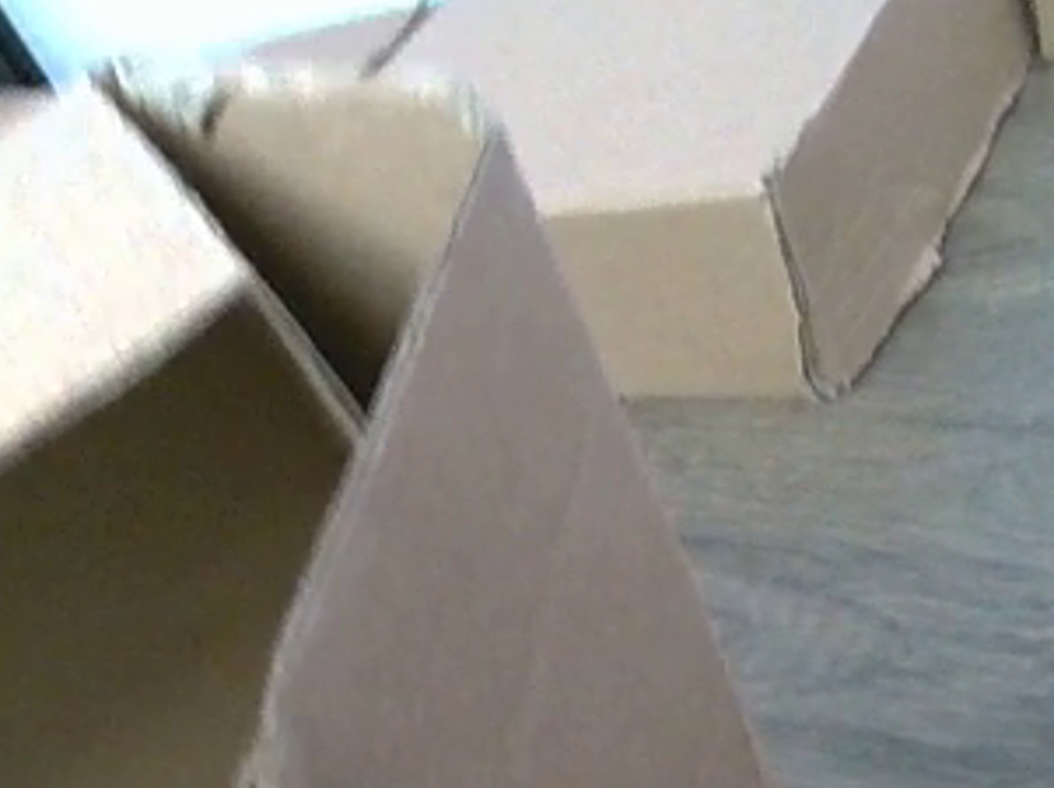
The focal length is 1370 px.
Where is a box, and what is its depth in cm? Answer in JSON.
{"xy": [747, 43], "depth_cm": 35.5}
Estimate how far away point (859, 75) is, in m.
0.33
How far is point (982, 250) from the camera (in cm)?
35.4
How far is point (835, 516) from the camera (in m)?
0.31
